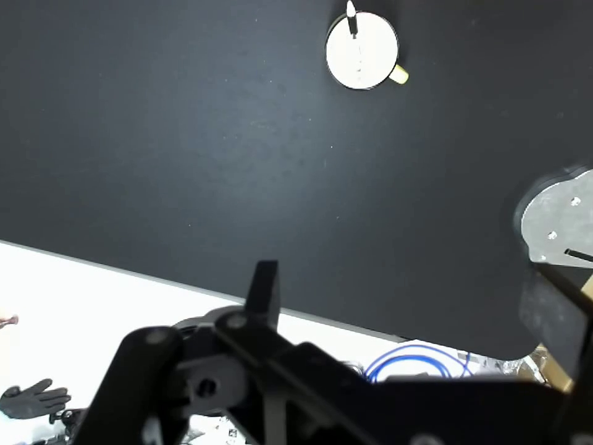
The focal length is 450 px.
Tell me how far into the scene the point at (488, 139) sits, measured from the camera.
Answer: ~72.3 centimeters
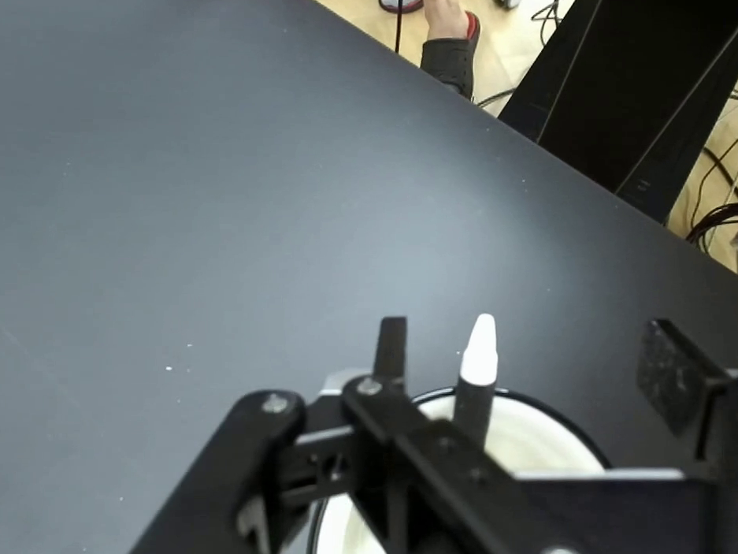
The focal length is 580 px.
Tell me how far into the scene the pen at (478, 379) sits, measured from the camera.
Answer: ~15.9 centimeters
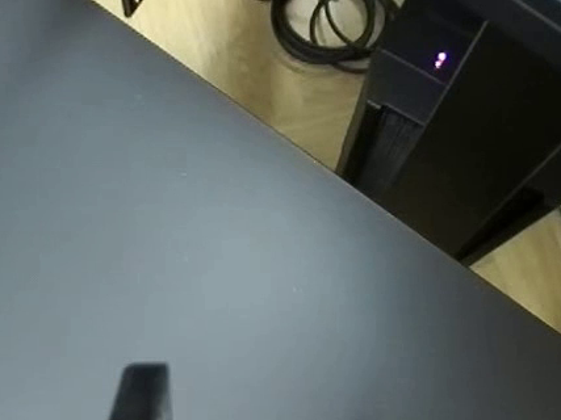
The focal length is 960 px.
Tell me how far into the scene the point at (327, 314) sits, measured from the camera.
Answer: ~52.2 centimeters
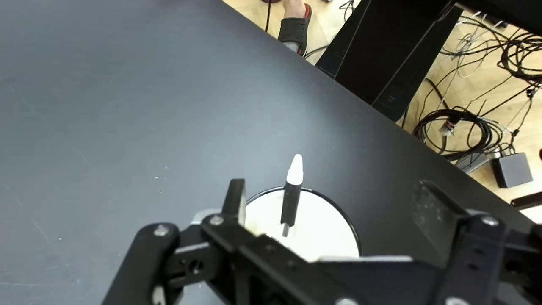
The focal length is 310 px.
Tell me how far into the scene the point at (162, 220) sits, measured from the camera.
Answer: ~29.1 centimeters
